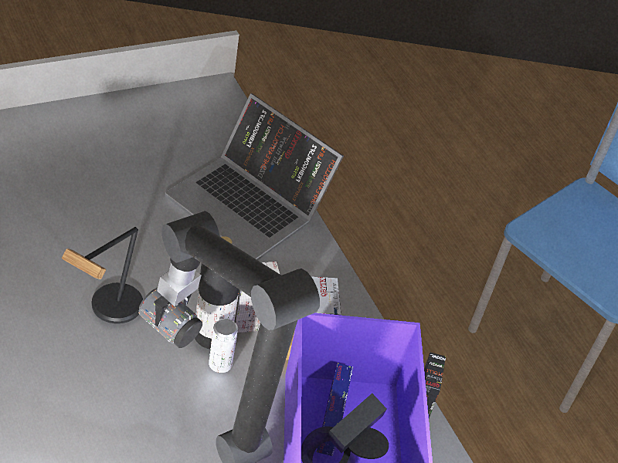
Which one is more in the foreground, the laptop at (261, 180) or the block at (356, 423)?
the block
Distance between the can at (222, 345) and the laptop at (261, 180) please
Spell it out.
sixty-three centimetres
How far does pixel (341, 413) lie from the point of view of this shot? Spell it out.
two hundred twenty-one centimetres
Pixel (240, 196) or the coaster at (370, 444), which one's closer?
the coaster at (370, 444)
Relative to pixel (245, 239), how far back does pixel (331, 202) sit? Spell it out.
one hundred eight centimetres
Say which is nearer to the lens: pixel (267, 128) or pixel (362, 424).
pixel (362, 424)
